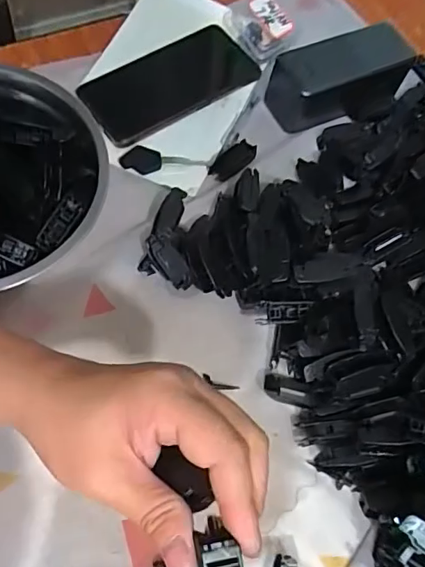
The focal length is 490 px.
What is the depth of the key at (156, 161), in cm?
43.3
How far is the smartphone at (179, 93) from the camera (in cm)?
46.3
